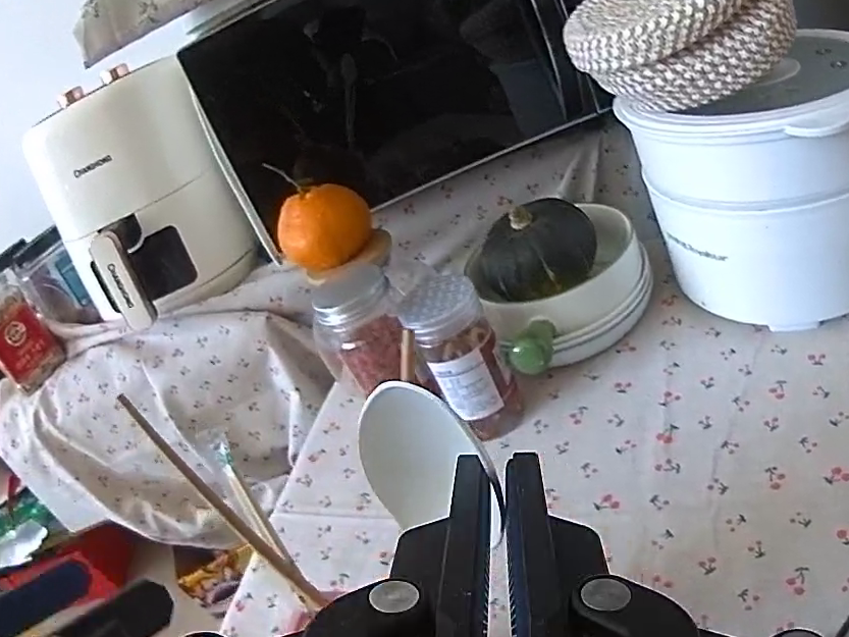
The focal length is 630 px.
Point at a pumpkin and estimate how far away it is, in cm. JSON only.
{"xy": [538, 251], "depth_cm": 49.2}
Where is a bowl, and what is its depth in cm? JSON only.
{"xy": [606, 292], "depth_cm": 47.3}
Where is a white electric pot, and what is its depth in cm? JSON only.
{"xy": [788, 205], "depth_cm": 37.8}
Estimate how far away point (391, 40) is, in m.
0.555
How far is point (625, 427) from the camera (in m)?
0.437
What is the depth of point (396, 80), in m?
0.575
